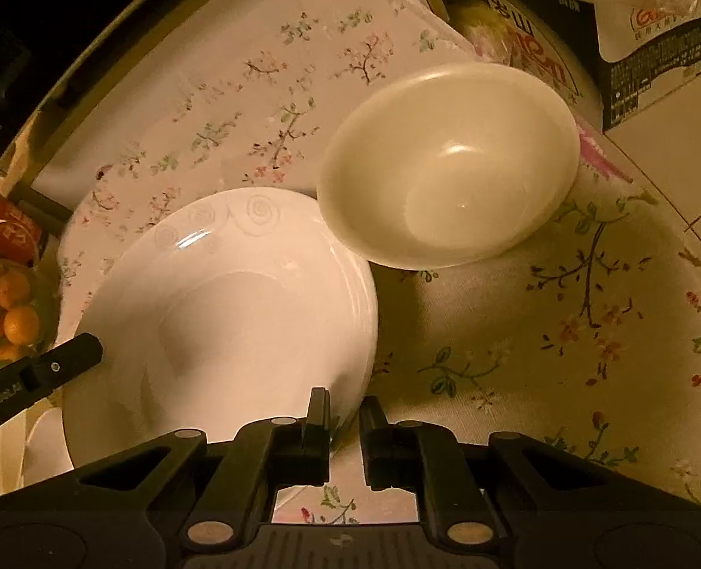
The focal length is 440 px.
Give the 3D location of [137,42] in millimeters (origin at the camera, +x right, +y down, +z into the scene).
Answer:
(-205, -236, 347)

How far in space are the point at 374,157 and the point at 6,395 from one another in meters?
0.21

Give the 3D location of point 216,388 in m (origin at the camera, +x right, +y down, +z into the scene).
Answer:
(-0.061, 0.047, 0.193)

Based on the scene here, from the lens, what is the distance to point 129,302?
21.4 centimetres

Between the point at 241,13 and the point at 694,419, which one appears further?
the point at 241,13

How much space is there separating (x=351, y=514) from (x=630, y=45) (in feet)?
1.83

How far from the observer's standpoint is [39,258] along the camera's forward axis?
1.301 feet

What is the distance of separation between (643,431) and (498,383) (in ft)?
0.23

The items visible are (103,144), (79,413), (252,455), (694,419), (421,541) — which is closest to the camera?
(421,541)

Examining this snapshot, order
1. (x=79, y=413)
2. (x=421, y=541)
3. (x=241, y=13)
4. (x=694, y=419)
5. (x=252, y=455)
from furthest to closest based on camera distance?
(x=241, y=13) → (x=79, y=413) → (x=694, y=419) → (x=252, y=455) → (x=421, y=541)

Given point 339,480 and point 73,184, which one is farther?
point 73,184

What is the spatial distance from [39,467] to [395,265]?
0.30 m

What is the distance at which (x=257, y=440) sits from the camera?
86 mm

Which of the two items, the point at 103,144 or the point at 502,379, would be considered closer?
the point at 502,379

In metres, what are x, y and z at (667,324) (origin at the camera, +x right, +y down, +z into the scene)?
(0.136, 0.016, 0.154)

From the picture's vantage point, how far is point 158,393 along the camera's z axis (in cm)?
20.0

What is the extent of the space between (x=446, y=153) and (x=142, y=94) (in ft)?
1.10

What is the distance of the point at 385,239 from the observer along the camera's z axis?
215 mm

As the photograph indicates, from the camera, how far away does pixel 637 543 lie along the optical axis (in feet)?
0.15

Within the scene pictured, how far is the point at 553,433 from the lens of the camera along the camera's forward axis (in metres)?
0.16

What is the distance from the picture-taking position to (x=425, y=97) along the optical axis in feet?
0.70

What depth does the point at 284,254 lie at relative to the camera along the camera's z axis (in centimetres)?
20.5

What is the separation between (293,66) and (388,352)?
0.853 ft
